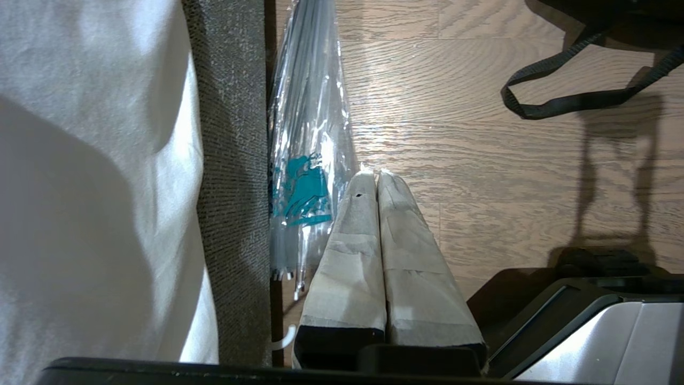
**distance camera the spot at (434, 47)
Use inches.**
The spot at (434, 47) sits about 22.0 inches away.

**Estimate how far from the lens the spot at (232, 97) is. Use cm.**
I'd say 32.9 centimetres.

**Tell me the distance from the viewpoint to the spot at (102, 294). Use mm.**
I'd estimate 179 millimetres.

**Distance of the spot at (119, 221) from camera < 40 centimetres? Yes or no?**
yes

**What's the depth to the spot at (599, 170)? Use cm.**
Somewhere near 55.5 centimetres.

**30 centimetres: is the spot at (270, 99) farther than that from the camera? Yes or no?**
yes

